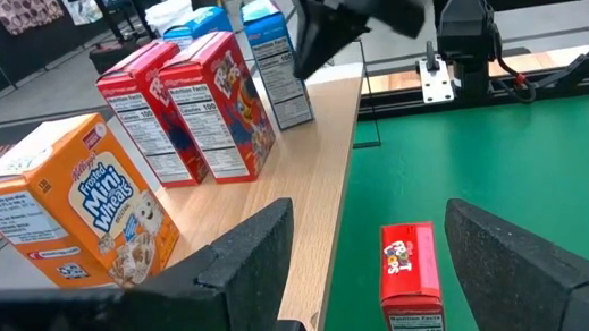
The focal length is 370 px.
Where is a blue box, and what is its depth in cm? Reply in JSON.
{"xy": [263, 19], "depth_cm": 35.5}
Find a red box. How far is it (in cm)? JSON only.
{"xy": [131, 87], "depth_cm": 30.0}
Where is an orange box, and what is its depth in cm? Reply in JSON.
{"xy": [62, 195], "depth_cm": 20.7}
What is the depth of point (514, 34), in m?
2.816
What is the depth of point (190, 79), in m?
0.287
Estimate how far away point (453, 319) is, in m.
0.347
